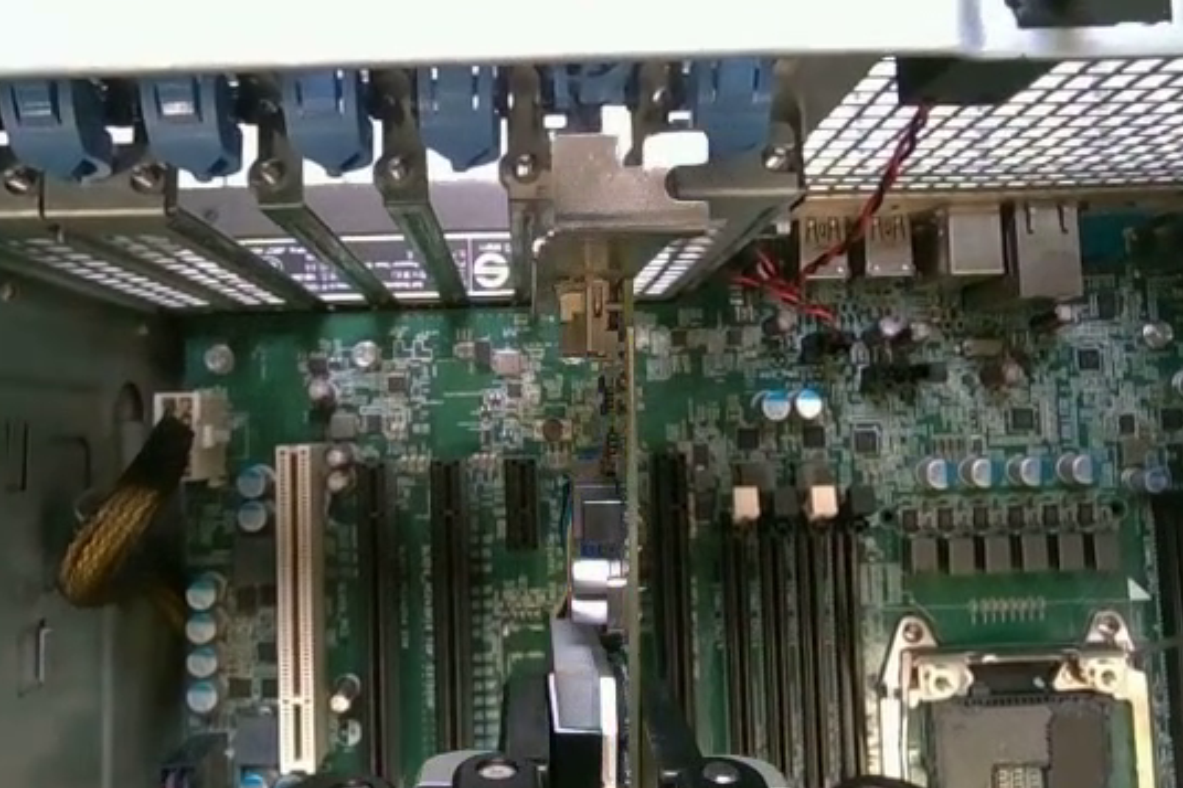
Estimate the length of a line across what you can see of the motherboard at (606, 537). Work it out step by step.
Actual size ≈ 27.7 cm
Opposite edges: (187, 506), (1167, 579)
Size in the image = sqrt((1167 - 187)^2 + (579 - 506)^2) = 983 px
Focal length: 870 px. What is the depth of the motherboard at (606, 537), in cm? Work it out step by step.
Distance from the camera = focal length * actual size / size in the image = 870 * 27.7 / 983 = 24.5 cm
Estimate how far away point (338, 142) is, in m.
0.129
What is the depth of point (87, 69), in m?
0.098
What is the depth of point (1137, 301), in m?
0.250
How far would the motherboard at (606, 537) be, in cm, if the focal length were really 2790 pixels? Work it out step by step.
Distance from the camera = focal length * actual size / size in the image = 2790 * 27.7 / 983 = 78.6 cm
